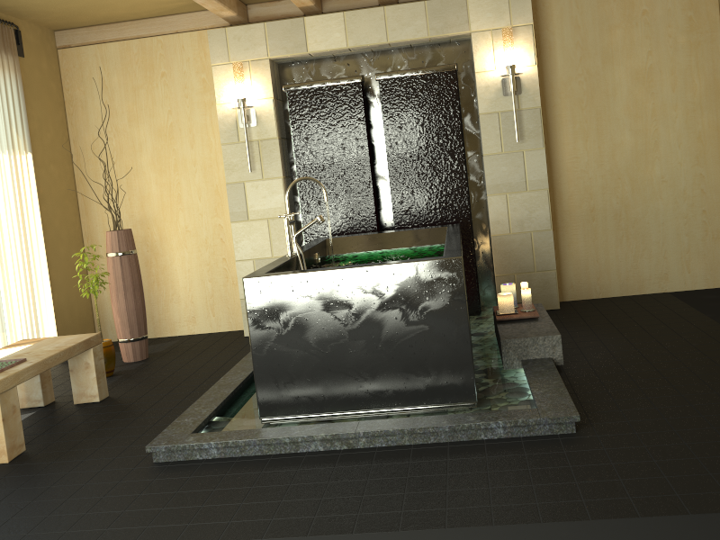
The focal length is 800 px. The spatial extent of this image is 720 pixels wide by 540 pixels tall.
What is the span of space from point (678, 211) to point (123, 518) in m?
4.82

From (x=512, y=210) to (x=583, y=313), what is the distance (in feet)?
3.05

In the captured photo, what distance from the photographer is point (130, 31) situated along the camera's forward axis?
6527 millimetres

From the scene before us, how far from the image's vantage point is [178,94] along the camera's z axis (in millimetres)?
6554

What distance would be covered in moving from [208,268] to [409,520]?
4306 mm

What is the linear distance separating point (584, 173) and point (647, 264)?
2.87 feet

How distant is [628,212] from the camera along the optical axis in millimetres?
6249

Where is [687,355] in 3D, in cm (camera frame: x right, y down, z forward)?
(181, 47, 441)

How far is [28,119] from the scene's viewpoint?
6.10m

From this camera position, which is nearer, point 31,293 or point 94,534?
point 94,534

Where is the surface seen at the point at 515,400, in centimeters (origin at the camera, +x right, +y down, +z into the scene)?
(75, 63, 390)

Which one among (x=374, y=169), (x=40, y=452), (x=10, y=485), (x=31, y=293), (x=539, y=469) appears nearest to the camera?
(x=539, y=469)

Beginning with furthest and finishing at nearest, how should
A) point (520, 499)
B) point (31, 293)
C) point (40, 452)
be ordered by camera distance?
point (31, 293) → point (40, 452) → point (520, 499)

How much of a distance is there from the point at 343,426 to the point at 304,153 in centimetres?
307

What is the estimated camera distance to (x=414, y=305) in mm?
3796

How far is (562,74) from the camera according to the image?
6.17m

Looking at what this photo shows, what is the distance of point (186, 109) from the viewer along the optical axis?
6.56 m

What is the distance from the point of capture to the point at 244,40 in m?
6.11

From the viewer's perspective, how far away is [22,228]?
5.81m

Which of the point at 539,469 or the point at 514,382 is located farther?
the point at 514,382

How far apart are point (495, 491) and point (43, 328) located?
4.23 meters

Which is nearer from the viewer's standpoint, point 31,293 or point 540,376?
point 540,376

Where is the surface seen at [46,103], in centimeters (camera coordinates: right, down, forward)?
(-252, -134, 639)
